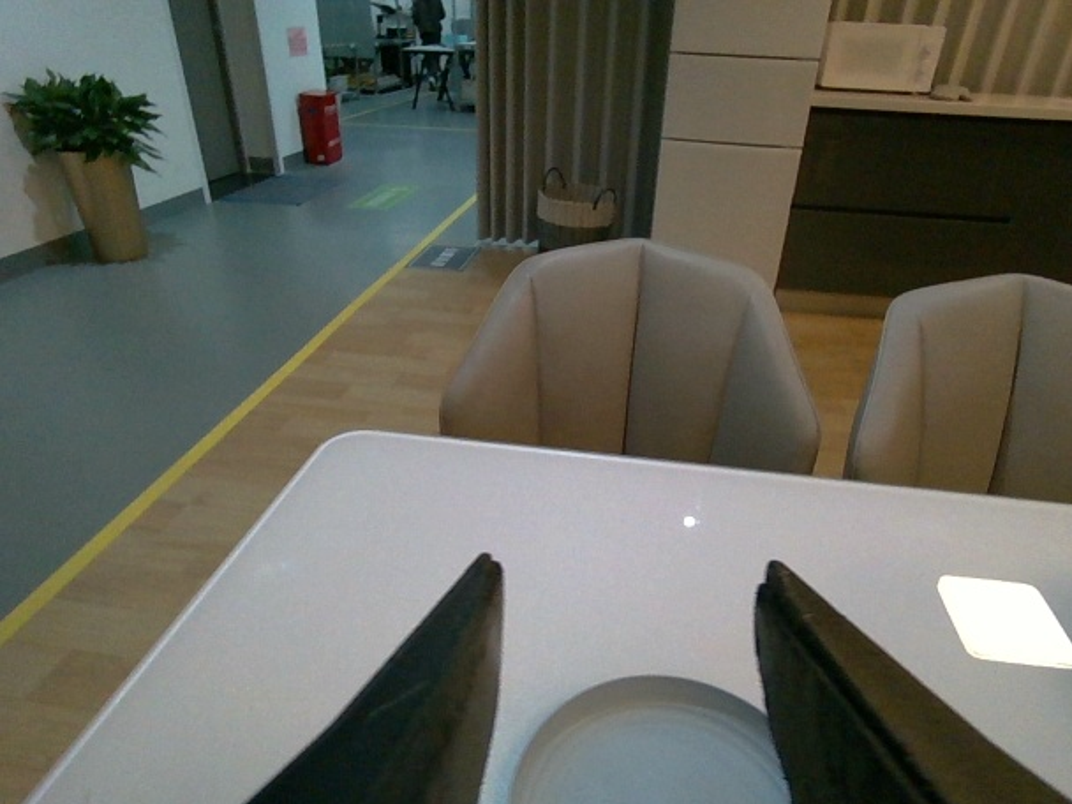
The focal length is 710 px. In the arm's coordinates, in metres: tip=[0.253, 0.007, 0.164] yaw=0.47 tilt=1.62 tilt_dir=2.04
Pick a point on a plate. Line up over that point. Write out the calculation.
Plate: pixel (646, 766)
Where the gripper would land: below the image
Gap right in the image ≈ 0.058 m
Gap up in the image ≈ 0.222 m
Image right, in the arm's axes = (cos(yaw), sin(yaw)) = (cos(0.47), sin(0.47)) = (0.892, 0.453)
Image up, in the arm's axes = (-sin(yaw), cos(yaw)) = (-0.453, 0.892)
Move = gap right × image right + gap up × image up = 0.058 × (0.892, 0.453) + 0.222 × (-0.453, 0.892) = (-0.049, 0.224) m
New position = tip + move = (0.253, 0.007) + (-0.049, 0.224) = (0.204, 0.231) m
Length of the move = √((-0.049)² + 0.224²) = 0.229 m
Already lined up (within 0.02 m)? 0.229 ≥ 0.02, so no
